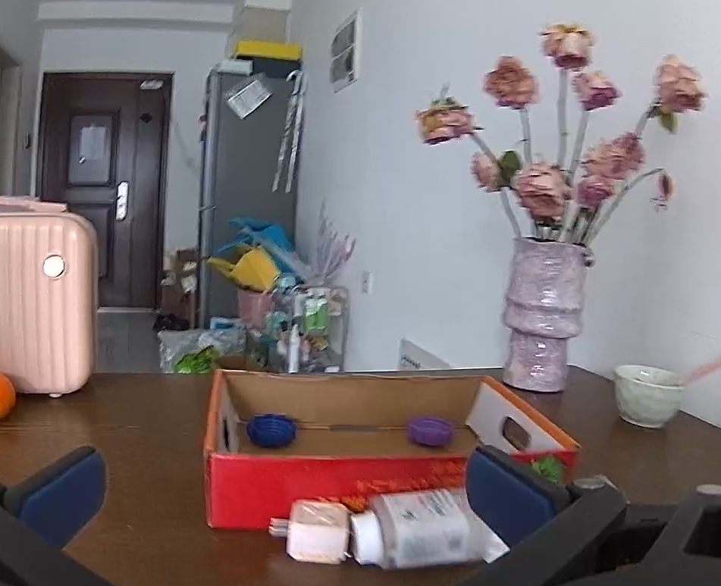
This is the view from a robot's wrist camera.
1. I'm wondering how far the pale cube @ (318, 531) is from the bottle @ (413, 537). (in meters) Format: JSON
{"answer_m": 0.070}
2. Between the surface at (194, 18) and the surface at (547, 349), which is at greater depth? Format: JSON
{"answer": "surface at (194, 18)"}
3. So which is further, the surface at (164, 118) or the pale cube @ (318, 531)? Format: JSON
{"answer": "surface at (164, 118)"}
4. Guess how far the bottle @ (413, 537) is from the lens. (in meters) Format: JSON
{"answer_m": 0.385}
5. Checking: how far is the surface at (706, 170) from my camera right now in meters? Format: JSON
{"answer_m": 0.778}
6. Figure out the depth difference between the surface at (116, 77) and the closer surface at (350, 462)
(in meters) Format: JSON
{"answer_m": 3.950}
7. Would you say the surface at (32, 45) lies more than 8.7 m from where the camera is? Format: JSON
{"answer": false}
